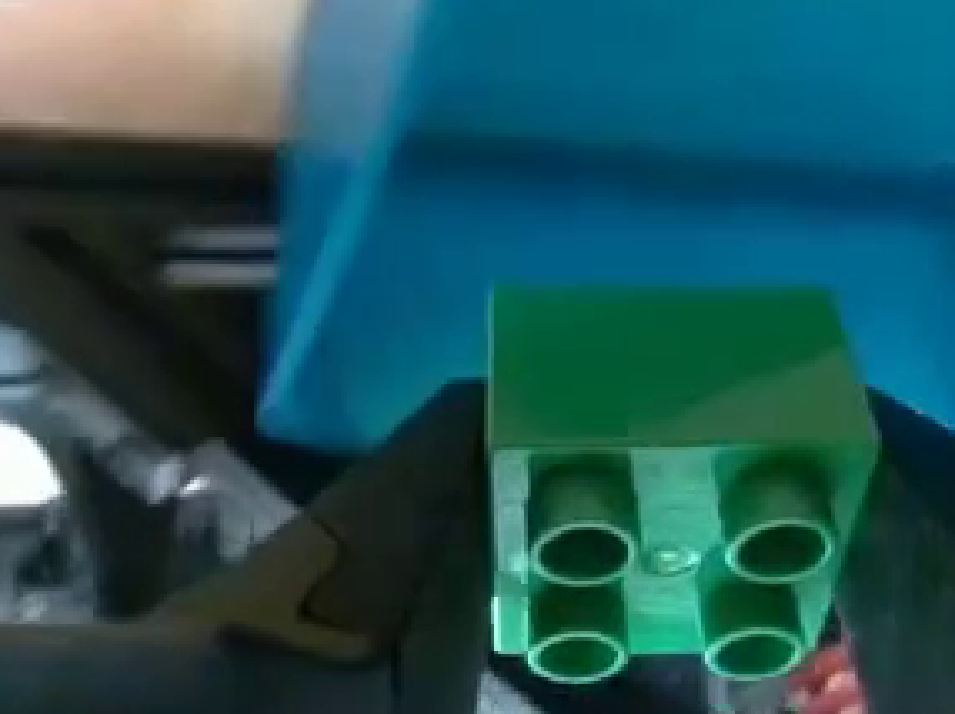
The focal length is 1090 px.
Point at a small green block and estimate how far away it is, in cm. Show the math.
Location: (679, 432)
Opposite edges: (492, 485), (866, 485)
Size in pixels = 866 - 492 = 374 px
Actual size: about 3.1 cm
Distance from the camera = focal length * actual size / size in pixels = 1090 * 3.1 / 374 = 9.0 cm
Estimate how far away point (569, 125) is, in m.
0.226
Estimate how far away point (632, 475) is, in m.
0.083
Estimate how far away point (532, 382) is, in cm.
8.6
